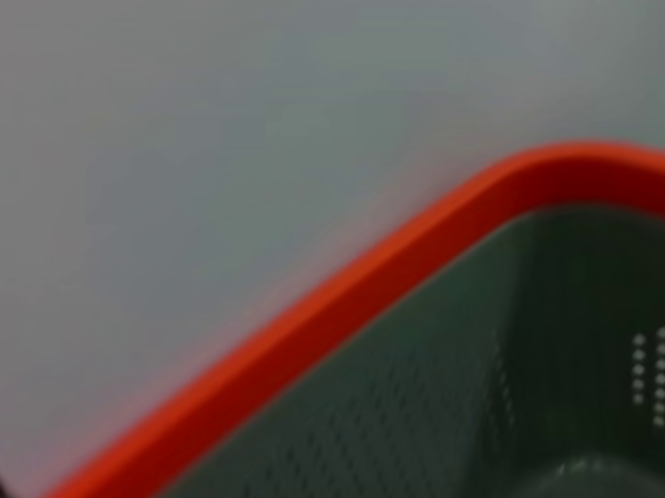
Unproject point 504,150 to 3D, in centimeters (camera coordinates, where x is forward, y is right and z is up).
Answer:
(34.5, 6.9, 4.0)

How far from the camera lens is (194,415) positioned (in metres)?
0.277

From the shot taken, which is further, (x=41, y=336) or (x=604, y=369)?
(x=604, y=369)

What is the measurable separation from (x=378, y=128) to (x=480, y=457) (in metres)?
0.185

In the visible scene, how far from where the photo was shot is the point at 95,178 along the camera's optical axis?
0.738 feet

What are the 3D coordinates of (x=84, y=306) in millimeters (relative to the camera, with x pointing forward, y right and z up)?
(240, -68, -16)

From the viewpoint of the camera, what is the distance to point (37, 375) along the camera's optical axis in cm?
24.0

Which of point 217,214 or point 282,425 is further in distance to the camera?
point 282,425

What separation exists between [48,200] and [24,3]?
0.049 m

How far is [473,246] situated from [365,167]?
6.0 centimetres

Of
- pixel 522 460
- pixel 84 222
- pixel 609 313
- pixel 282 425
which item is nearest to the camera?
pixel 84 222

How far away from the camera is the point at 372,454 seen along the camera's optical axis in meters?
0.349

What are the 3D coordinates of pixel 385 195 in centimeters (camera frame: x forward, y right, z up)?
(30.9, 1.9, 1.9)

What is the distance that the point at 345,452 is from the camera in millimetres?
336

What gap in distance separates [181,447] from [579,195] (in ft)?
0.565

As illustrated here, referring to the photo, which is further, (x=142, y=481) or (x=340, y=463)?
(x=340, y=463)

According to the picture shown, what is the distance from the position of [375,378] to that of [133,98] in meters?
0.153

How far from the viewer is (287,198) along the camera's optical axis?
10.86 inches

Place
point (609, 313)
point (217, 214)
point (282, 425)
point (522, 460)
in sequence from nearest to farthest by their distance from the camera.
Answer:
1. point (217, 214)
2. point (282, 425)
3. point (609, 313)
4. point (522, 460)

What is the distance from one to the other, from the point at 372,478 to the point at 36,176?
20.3 cm

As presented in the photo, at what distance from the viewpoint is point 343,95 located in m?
0.274

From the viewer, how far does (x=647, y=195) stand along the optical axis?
1.023 ft

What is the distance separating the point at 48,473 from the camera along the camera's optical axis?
0.259 metres
